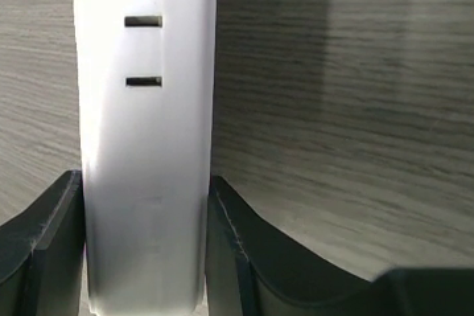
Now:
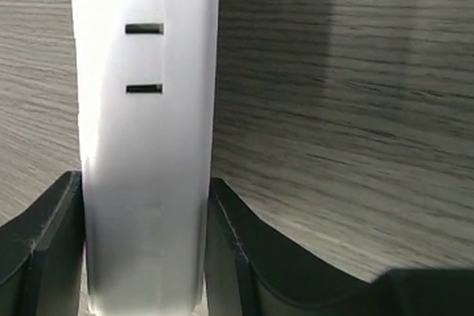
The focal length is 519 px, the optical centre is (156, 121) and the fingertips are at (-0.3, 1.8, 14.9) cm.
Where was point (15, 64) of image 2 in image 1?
[30, 106]
